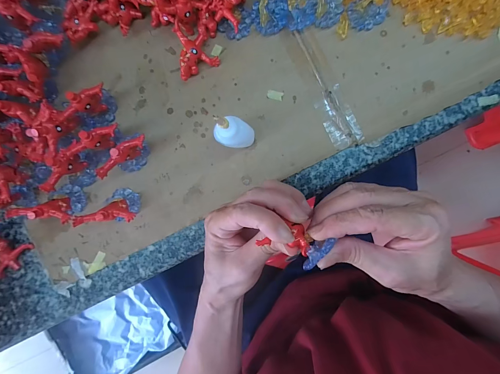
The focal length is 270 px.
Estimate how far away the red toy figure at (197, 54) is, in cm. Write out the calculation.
Endpoints: (175, 20), (198, 72)
Actual span ≈ 5.4 cm
Span in the image = √((198 − 175)² + (72 − 20)²) = 57 px
Depth = focal length × actual span ÷ span in the image = 270 × 5.4 ÷ 57 = 25.6 cm
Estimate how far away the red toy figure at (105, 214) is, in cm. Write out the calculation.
Endpoints: (74, 216), (139, 211)
Actual span ≈ 6.1 cm
Span in the image = √((139 − 74)² + (216 − 211)²) = 65 px
Depth = focal length × actual span ÷ span in the image = 270 × 6.1 ÷ 65 = 25.3 cm
